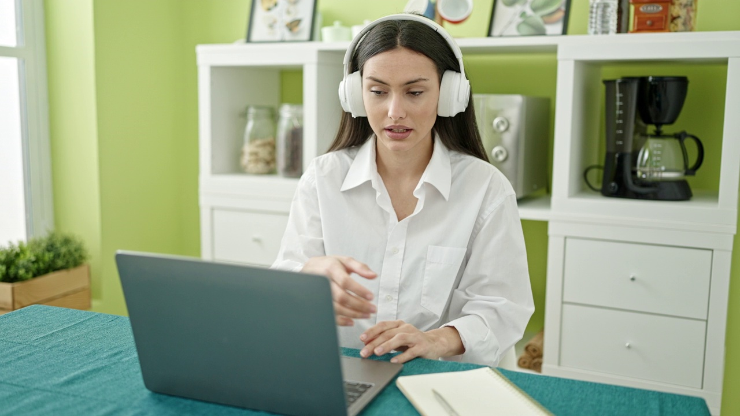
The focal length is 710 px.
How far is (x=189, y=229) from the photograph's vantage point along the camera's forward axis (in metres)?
3.15

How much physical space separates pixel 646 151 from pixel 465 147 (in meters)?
0.79

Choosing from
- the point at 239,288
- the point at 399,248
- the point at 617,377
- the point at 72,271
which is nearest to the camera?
the point at 239,288

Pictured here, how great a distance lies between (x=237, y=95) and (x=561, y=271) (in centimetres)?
141

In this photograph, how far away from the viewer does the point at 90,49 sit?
2598 mm

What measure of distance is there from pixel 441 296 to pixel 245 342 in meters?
0.67

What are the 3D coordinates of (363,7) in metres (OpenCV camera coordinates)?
(-0.03, -0.76, 2.69)

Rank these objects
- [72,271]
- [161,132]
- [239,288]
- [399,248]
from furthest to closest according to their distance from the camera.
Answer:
[161,132] > [72,271] > [399,248] > [239,288]

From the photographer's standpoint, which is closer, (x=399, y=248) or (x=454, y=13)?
(x=399, y=248)

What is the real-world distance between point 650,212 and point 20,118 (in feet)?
7.23

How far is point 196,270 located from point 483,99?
5.06 ft

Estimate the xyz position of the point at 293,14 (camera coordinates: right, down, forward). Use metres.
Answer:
(-0.28, -0.71, 2.60)

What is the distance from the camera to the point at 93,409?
0.92 metres

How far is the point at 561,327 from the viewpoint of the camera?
2.15 metres

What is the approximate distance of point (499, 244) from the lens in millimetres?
1417

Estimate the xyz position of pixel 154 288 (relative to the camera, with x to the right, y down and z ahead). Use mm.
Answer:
(-272, 101, 891)

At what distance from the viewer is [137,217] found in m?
2.89

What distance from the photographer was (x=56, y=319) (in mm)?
1313

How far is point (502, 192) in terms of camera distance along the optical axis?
1.47 meters

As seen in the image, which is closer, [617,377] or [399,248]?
[399,248]

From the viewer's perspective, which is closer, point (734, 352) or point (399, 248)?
point (399, 248)

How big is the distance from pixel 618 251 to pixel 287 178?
1181 mm

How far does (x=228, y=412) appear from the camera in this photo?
0.90m
